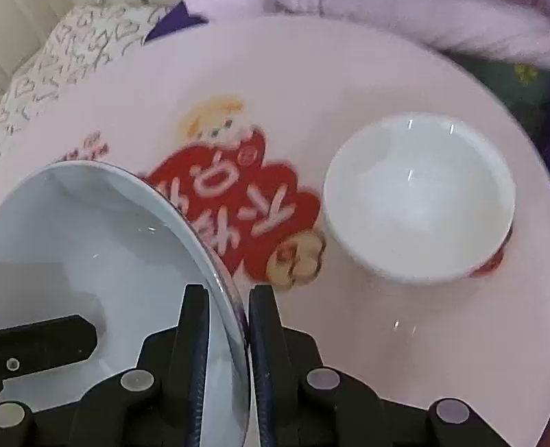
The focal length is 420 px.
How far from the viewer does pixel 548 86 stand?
625mm

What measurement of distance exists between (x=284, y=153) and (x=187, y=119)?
0.375 feet

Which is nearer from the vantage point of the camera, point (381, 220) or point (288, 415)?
point (288, 415)

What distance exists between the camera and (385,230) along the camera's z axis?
0.885 ft

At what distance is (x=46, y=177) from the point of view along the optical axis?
0.13m

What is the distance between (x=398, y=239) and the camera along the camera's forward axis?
265mm

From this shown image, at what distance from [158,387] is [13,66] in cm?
209.2

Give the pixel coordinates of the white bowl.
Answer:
(422,197)

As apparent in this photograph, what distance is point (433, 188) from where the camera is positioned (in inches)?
10.93

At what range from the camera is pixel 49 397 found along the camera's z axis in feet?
0.50

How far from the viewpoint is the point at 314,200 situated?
1.079ft

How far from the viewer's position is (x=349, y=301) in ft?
0.92

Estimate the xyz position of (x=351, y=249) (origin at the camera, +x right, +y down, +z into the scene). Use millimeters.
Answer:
(42, 15, 233)

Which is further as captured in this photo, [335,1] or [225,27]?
[335,1]

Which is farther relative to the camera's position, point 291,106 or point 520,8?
point 520,8

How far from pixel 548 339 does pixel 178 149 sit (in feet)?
1.14

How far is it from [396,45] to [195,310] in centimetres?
38.7

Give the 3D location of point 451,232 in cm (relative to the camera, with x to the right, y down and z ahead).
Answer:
(11.5, 0.7, 25.8)
